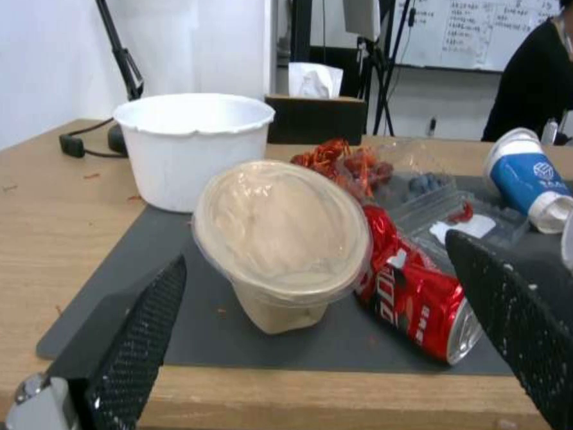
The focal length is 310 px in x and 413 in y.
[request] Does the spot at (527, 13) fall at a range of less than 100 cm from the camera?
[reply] nope
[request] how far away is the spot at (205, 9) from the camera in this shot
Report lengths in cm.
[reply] roughly 69.2 cm
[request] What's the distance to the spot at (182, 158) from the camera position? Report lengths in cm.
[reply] roughly 38.2 cm
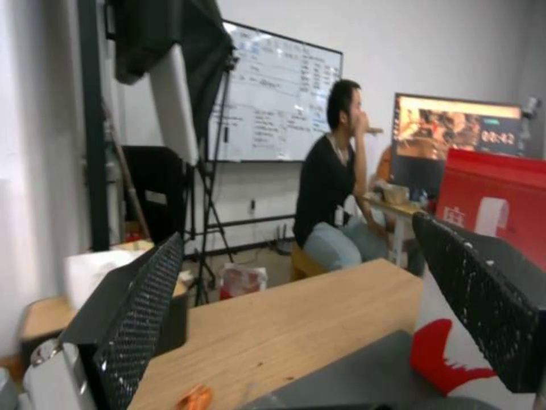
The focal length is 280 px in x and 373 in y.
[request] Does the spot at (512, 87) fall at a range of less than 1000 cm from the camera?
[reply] yep
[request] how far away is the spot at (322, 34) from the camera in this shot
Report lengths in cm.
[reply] roughly 287.7 cm
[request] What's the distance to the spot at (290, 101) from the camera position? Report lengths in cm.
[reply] roughly 270.9 cm
